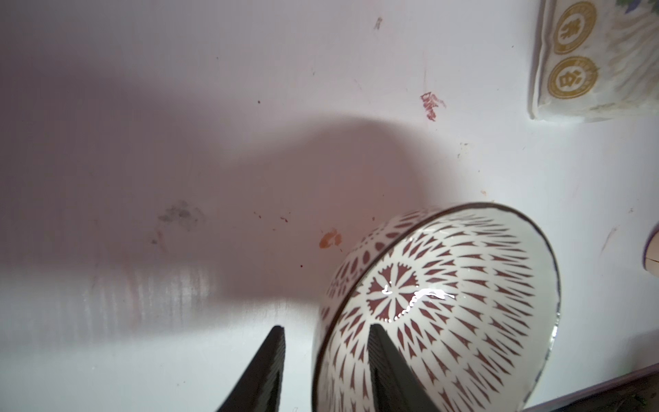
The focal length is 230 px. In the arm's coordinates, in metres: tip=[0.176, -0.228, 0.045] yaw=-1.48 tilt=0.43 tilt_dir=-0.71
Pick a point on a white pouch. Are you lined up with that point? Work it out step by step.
White pouch: at (598, 67)
Going straight down, the gripper lands at: (306, 289)
Error right in the picture ≈ 0.156 m
Error up in the picture ≈ 0.112 m
Picture right, in the arm's axes = (cos(yaw), sin(yaw)) = (cos(-1.48), sin(-1.48)) = (0.091, -0.996)
Picture up, in the arm's axes = (-sin(yaw), cos(yaw)) = (0.996, 0.091)
Move = error right * picture right + error up * picture up = 0.156 * (0.091, -0.996) + 0.112 * (0.996, 0.091) = (0.126, -0.145) m
Goal = tip + move = (0.176, -0.228) + (0.126, -0.145) = (0.302, -0.373) m
Distance to move = sqrt(0.126^2 + (-0.145)^2) = 0.192 m
Lined up (within 0.02 m)? 0.192 >= 0.02, so no
